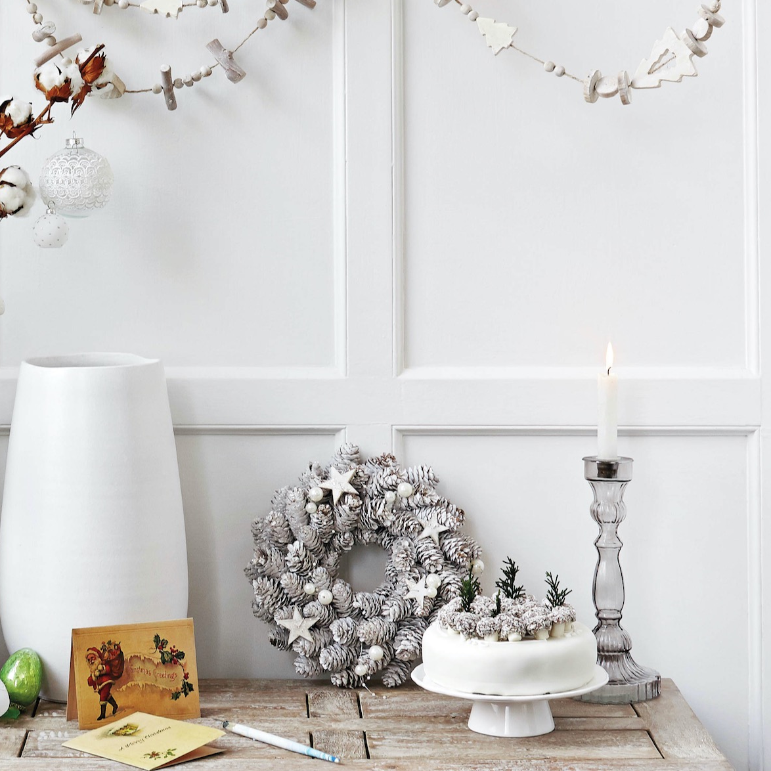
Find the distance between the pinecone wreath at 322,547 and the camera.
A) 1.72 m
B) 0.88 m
A)

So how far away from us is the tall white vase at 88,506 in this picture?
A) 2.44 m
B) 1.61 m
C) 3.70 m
B)

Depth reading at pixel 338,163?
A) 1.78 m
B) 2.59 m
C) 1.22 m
A)

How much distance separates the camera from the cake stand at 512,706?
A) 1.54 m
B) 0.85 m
A)

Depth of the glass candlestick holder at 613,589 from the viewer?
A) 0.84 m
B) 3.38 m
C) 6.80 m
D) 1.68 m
D)

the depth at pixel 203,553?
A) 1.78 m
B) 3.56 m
A)

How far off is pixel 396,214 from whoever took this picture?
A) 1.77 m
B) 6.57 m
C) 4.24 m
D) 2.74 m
A)

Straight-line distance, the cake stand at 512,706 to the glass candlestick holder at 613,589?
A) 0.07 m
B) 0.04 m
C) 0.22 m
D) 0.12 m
C)

